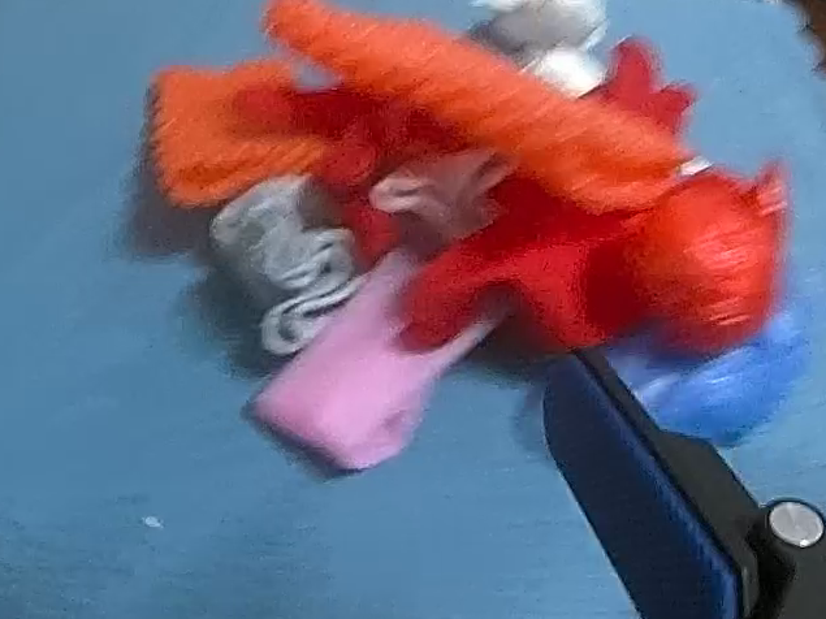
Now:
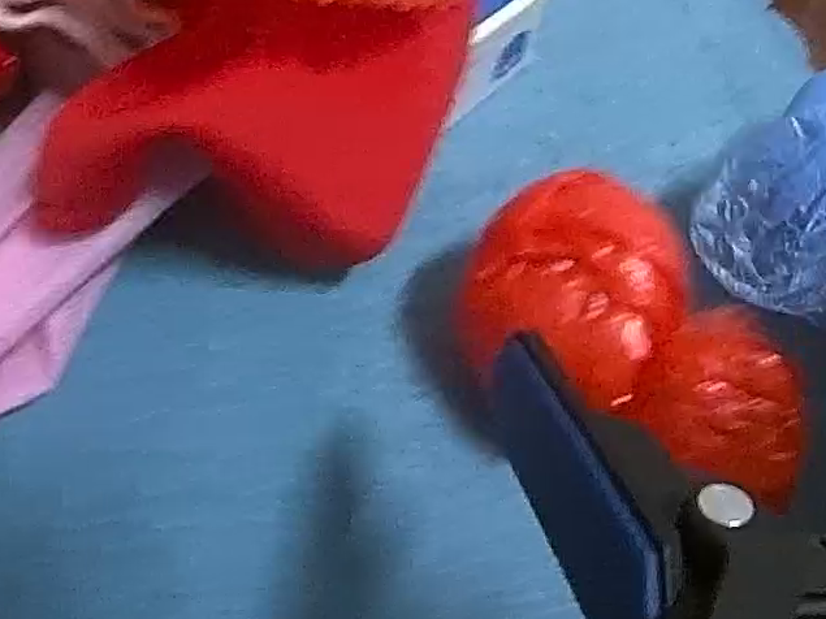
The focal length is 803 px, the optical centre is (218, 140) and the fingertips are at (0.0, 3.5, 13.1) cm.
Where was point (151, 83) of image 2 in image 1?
[484, 252]
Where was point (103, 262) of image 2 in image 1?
[444, 366]
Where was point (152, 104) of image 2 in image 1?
[490, 268]
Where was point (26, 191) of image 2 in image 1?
[397, 318]
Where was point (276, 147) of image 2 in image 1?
[559, 297]
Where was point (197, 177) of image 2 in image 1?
[505, 313]
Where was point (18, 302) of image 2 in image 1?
[392, 392]
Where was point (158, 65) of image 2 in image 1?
[488, 239]
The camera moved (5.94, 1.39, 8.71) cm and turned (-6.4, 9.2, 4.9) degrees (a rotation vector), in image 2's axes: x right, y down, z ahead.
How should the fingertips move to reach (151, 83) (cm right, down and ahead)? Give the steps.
Match in image 1: (484, 252)
Lens distortion: too large to triangulate
Depth: about 15.8 cm
Right of the camera = (x - centre x) * depth / focal length = (151 - 218) * 15.8 / 803 = -1.3 cm
Down from the camera = (y - centre y) * depth / focal length = (83 - 140) * 15.8 / 803 = -1.1 cm
From the fingertips = (right, down, depth) - fingertips = (-1.3, -1.1, 15.8) - (0.0, 3.5, 13.1) = (-1.3, -4.6, 2.7) cm
Between the fingers? no
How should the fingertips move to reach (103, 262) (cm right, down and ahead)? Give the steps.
Match in image 1: (444, 366)
Lens distortion: too large to triangulate
Depth: about 16.4 cm
Right of the camera = (x - centre x) * depth / focal length = (103 - 218) * 16.4 / 803 = -2.3 cm
Down from the camera = (y - centre y) * depth / focal length = (262 - 140) * 16.4 / 803 = 2.5 cm
From the fingertips = (right, down, depth) - fingertips = (-2.3, 2.5, 16.4) - (0.0, 3.5, 13.1) = (-2.3, -1.0, 3.3) cm
Between the fingers? no
